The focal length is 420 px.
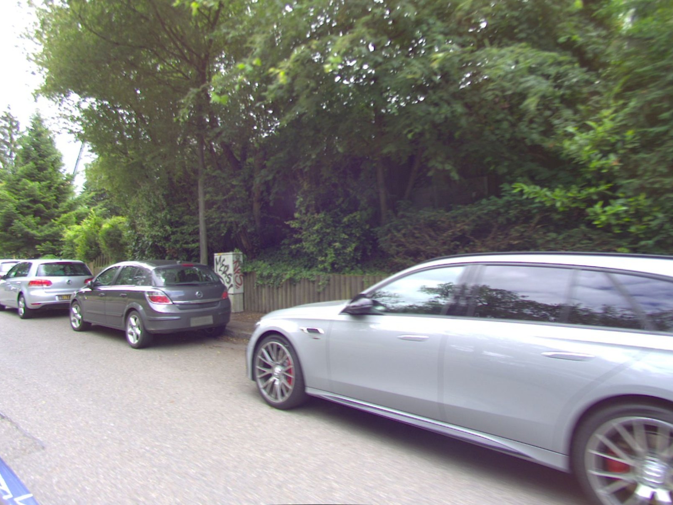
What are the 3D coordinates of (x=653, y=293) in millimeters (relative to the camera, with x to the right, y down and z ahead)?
(1789, 225, 2432)

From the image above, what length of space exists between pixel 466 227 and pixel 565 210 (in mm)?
1791

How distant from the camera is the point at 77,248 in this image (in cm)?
2052

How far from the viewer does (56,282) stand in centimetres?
1033

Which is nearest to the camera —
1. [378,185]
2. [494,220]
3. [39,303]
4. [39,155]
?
[494,220]

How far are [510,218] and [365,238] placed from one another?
3.39m

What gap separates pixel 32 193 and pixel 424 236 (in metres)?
24.3

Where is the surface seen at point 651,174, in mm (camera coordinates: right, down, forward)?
(3709, -892, 5078)

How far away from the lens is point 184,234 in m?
12.6

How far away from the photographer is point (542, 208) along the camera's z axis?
5933 mm

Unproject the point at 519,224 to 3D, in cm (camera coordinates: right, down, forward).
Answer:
(301, -45, 701)

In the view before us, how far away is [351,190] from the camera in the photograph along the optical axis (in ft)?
29.6

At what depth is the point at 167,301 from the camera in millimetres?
6799

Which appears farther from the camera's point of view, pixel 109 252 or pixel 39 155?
pixel 39 155

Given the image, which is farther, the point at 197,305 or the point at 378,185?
the point at 378,185

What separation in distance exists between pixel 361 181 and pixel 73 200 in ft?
71.6

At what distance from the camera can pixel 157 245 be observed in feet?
43.6

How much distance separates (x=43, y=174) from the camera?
23.8 metres

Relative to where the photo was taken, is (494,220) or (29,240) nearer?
(494,220)

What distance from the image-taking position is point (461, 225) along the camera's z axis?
264 inches

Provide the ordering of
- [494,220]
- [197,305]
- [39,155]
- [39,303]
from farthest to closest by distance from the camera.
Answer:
[39,155] > [39,303] > [197,305] > [494,220]

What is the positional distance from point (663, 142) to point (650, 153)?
59 centimetres

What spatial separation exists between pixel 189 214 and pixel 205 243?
3.19 ft
